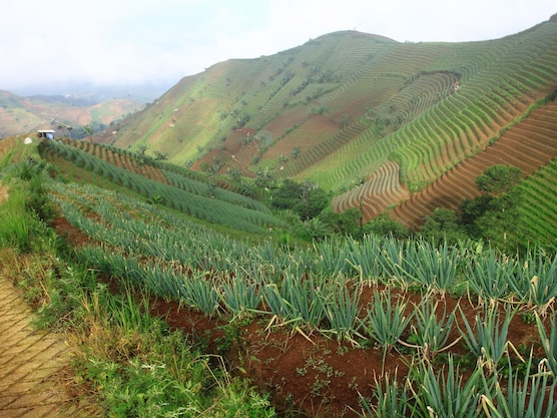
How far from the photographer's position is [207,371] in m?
2.82

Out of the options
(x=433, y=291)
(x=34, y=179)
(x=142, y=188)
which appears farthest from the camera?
(x=142, y=188)

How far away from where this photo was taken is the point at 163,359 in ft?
8.57

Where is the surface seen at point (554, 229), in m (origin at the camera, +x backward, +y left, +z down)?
(-25.99, -20.48, 1.49)

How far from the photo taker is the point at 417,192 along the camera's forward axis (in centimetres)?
4117

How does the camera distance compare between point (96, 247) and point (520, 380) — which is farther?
point (96, 247)

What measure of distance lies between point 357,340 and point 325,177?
65.2 metres

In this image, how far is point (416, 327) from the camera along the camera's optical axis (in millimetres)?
2988

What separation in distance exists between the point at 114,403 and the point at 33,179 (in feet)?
33.9

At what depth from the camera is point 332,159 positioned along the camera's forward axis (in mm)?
75701

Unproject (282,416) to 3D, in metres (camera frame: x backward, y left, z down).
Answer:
(-2.51, -0.02, 1.53)

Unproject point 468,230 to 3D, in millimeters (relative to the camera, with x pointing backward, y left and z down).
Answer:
(-28623, -15626, 1736)

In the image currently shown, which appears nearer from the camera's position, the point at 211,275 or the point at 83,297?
the point at 83,297

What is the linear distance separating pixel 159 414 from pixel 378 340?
5.58ft

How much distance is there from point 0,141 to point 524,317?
4637cm

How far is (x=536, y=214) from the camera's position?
92.3 ft

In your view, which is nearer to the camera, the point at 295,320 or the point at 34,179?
the point at 295,320

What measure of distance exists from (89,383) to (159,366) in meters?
0.82

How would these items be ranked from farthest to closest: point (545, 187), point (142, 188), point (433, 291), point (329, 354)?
point (545, 187) > point (142, 188) > point (433, 291) > point (329, 354)

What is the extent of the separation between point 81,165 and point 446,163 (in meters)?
41.0

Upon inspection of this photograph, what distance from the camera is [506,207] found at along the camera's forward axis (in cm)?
2749

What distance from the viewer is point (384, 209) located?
4004cm

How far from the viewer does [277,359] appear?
2.91m
